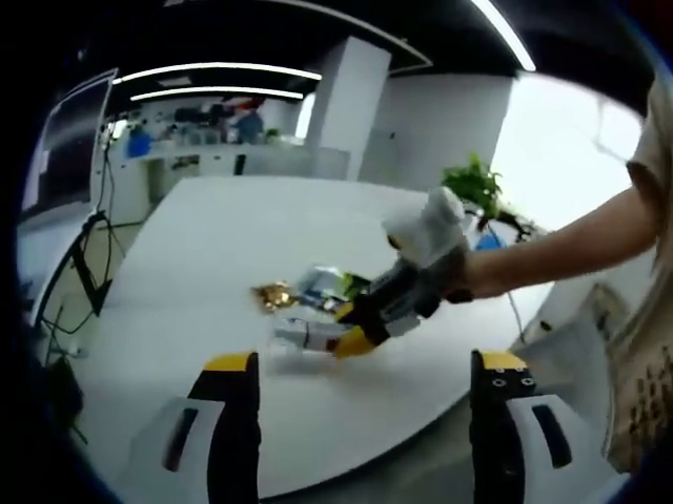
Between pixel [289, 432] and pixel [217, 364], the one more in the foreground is pixel [217, 364].
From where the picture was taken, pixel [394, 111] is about 115 inches away.
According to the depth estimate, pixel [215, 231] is 18 inches from the camera.
